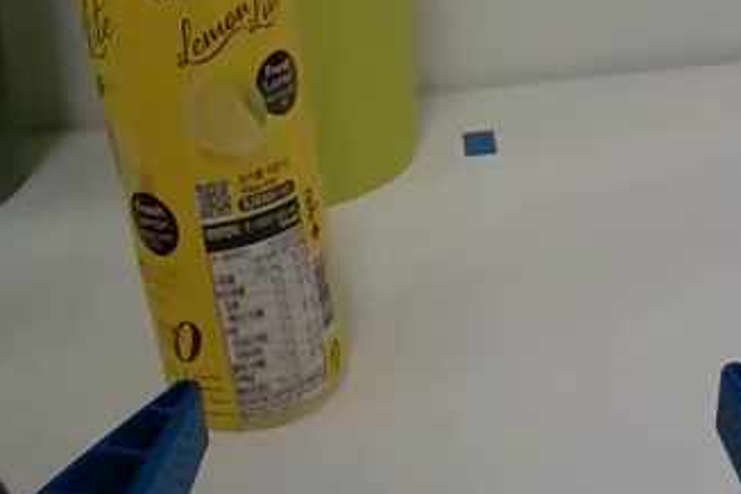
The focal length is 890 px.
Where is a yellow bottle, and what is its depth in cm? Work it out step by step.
Pixel: (189, 19)
Endpoints: (108, 113), (305, 83)
Size in pixels = √((305 - 108)² + (113 - 83)²) = 199 px
True size ≈ 5.9 cm
Distance from the camera = focal length · true size / size in pixels = 890 · 5.9 / 199 = 26.4 cm
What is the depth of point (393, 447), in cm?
28.8
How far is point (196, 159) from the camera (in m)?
0.260
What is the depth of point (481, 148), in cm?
52.3
